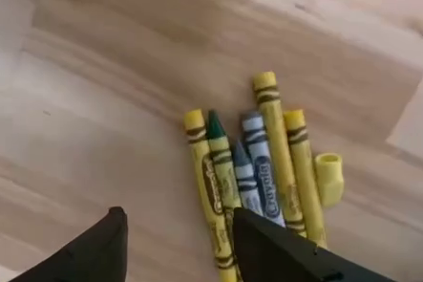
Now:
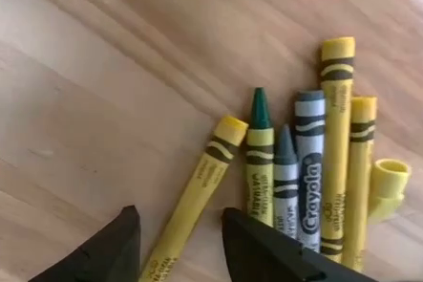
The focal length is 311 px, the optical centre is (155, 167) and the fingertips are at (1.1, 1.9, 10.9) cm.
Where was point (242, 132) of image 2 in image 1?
[207, 143]
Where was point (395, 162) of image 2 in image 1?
[331, 154]
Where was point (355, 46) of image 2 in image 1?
[276, 77]
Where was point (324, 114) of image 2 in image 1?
[263, 127]
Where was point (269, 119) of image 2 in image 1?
[224, 133]
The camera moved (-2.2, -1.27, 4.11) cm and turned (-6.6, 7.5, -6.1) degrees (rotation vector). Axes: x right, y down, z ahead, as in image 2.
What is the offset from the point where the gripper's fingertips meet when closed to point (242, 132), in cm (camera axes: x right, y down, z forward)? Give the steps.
Match in image 1: (207, 143)
Lens distortion: small
With the camera's turn undone = (207, 143) rotated by (6.6, -7.5, 6.1) degrees = (170, 111)
Shift in x = 170 − 242 = -72 px
Pixels from centre = 170 − 155 = 15 px
Depth = (focal length × move right − pixels from centre × move ahead) ÷ shift = (311 × (-2.2) − 15 × 4.11) ÷ (-72) = (-684.2 − 61.65) ÷ (-72) = -745.85 ÷ (-72) = 10.4 cm
Right of the camera = (x − centre x) × depth ÷ focal length = (242 − 155) × 10.4 ÷ 311 = 2.9 cm
Down from the camera = (y − centre y) × depth ÷ focal length = (132 − 167) × 10.4 ÷ 311 = -1.2 cm
From the fingertips = (right, down, depth) − fingertips = (2.9, -1.2, 10.4) − (1.1, 1.9, 10.9) = (1.8, -3.1, -0.5) cm
Would the fingertips close on that exact spot? no
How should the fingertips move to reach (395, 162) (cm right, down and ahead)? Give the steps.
Match in image 1: (331, 154)
Lens distortion: small
With the camera's turn undone = (331, 154) rotated by (6.6, -7.5, 6.1) degrees = (284, 136)
Shift in x = 284 − 395 = -111 px
Pixels from centre = 284 − 155 = 129 px
Depth = (focal length × move right − pixels from centre × move ahead) ÷ shift = (311 × (-2.2) − 129 × 4.11) ÷ (-111) = (-684.2 − 530.19) ÷ (-111) = -1214.39 ÷ (-111) = 10.9 cm
Right of the camera = (x − centre x) × depth ÷ focal length = (395 − 155) × 10.9 ÷ 311 = 8.4 cm
Down from the camera = (y − centre y) × depth ÷ focal length = (162 − 167) × 10.9 ÷ 311 = -0.2 cm
From the fingertips = (right, down, depth) − fingertips = (8.4, -0.2, 10.9) − (1.1, 1.9, 10.9) = (7.3, -2.1, 0.0) cm
Would the fingertips close on that exact spot? no
